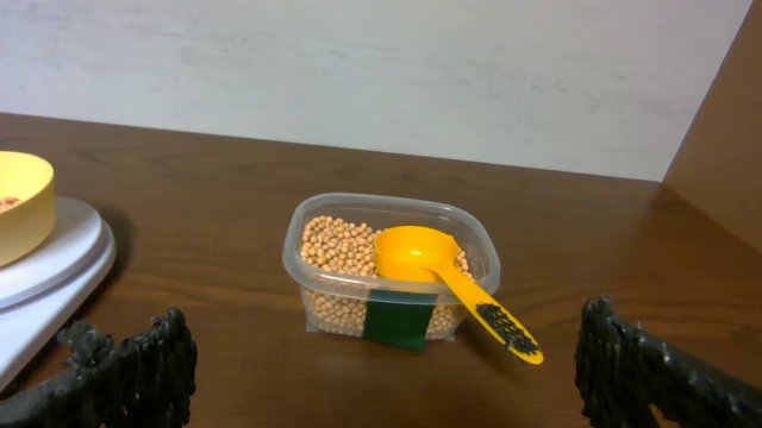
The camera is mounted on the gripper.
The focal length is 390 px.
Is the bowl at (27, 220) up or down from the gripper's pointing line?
down
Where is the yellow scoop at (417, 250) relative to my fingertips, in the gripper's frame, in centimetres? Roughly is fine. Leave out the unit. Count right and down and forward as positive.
[3, 8, 19]
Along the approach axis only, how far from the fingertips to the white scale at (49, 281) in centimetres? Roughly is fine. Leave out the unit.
15
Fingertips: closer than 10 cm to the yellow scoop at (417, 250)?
No
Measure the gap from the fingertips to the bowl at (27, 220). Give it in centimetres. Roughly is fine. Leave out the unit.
29
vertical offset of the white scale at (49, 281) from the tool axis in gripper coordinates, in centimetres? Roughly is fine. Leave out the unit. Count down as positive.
8
